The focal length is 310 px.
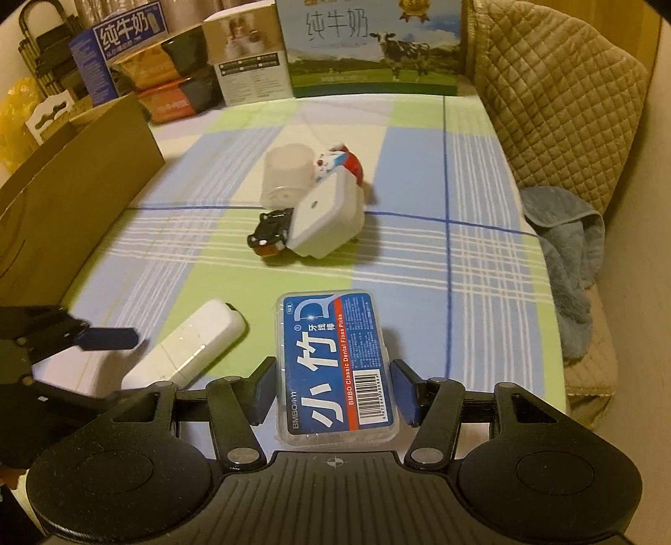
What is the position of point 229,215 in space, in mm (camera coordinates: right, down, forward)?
(-109, -77, 304)

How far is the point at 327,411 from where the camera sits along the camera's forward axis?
119mm

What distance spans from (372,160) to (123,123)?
325mm

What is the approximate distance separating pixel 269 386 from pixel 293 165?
24.4 centimetres

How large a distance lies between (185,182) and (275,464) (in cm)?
39.0

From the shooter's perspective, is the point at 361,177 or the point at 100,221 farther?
the point at 100,221

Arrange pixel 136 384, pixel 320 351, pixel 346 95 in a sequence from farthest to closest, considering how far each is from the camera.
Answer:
1. pixel 346 95
2. pixel 136 384
3. pixel 320 351

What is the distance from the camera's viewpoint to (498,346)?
19.6cm

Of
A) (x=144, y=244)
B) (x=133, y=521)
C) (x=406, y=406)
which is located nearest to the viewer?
(x=133, y=521)

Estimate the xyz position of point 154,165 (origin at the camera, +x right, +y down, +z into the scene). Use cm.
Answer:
(-26.3, -18.0, 37.6)

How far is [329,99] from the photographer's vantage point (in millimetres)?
440

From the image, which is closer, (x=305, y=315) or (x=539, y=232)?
(x=305, y=315)

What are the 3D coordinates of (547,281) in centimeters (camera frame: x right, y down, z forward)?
(17.7, -0.6, 21.9)

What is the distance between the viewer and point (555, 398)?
0.166 meters

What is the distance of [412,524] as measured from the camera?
0.129 feet

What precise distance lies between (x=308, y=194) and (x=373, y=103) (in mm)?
267

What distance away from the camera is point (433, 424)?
0.070m

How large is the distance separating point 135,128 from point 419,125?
38.4 centimetres

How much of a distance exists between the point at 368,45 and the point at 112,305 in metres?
0.484

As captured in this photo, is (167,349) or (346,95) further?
(346,95)

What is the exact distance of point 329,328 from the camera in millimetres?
143

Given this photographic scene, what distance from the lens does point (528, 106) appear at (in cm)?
43.8

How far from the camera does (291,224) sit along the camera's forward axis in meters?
0.256
